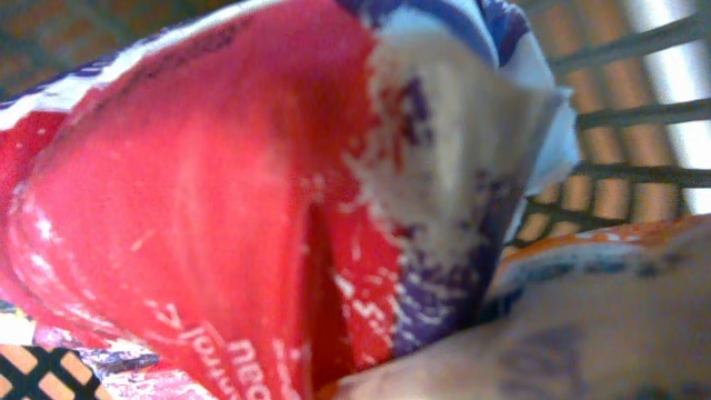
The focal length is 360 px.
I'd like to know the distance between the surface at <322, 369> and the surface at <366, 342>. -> 10 millimeters
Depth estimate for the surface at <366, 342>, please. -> 69 millimeters
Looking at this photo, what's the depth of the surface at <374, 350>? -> 71 millimeters
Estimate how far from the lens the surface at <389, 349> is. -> 70 millimeters
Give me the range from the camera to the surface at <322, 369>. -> 65 millimeters
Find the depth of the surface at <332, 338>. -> 68 millimeters
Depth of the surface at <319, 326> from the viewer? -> 67 millimeters
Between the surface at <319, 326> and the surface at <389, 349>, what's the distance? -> 15 millimeters
